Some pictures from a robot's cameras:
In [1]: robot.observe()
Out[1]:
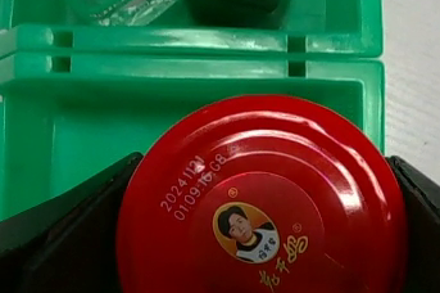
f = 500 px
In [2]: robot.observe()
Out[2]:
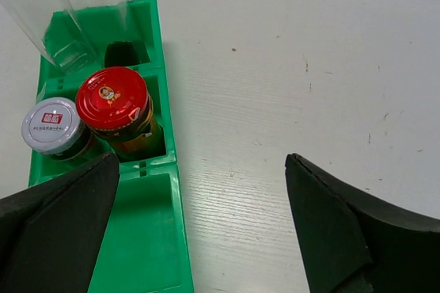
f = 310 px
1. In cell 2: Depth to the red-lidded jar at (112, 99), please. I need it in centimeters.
~27.9 centimetres
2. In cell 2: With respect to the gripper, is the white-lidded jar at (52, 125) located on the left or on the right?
left
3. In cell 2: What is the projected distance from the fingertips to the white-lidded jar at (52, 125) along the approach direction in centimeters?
~11.6 centimetres
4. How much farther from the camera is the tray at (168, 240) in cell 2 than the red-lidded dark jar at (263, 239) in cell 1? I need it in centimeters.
24.8 centimetres
